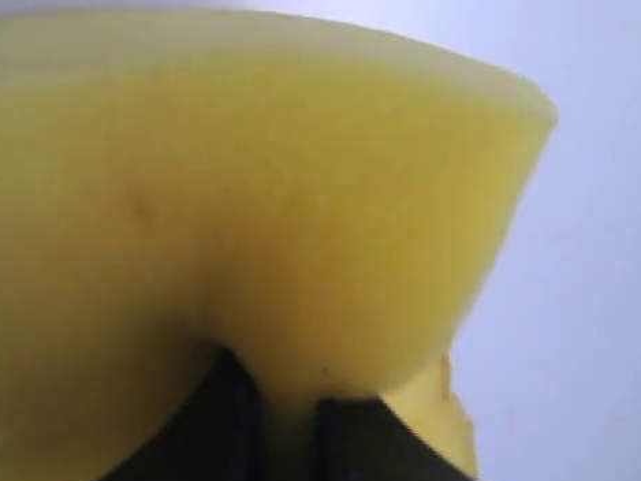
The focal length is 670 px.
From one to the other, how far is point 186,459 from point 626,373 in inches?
12.82

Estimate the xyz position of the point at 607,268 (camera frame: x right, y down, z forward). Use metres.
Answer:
(0.127, 0.012, 0.312)

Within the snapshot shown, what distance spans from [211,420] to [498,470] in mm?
272

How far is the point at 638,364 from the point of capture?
356mm

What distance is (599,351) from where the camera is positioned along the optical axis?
334 mm

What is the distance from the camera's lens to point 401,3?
0.205m

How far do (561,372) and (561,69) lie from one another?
0.146m

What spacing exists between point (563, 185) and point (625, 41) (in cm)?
5.7

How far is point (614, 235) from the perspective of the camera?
305 mm

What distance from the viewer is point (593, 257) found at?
0.996 feet

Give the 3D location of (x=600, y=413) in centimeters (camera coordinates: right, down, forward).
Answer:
(14.1, 8.8, 35.6)

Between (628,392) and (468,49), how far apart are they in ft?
0.738

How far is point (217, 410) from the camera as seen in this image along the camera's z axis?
9.6 cm

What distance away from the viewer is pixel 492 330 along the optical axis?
0.288 meters

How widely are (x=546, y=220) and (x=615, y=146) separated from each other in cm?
4.1

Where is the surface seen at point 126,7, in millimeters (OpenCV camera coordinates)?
(-48, -58, 164)

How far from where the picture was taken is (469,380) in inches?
11.57

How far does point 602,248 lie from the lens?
303 millimetres
